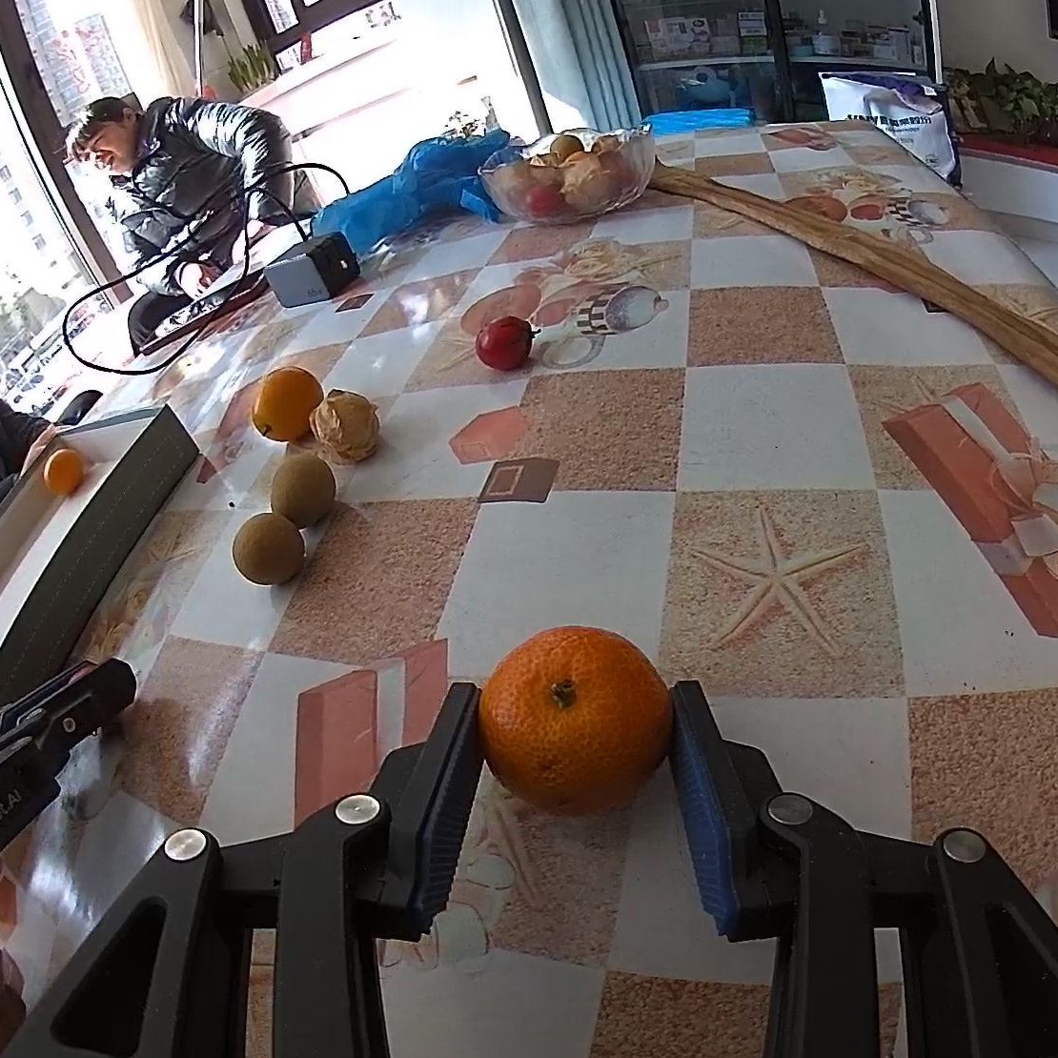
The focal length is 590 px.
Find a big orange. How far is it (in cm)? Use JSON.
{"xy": [572, 705], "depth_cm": 9.9}
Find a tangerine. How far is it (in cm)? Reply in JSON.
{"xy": [286, 400], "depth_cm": 23.5}
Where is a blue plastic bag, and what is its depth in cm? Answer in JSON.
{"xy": [435, 176], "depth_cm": 39.8}
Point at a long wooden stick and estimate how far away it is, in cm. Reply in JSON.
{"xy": [1033, 340], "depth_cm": 16.7}
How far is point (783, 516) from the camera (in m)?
0.162
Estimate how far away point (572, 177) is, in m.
0.317
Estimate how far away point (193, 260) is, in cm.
112.3
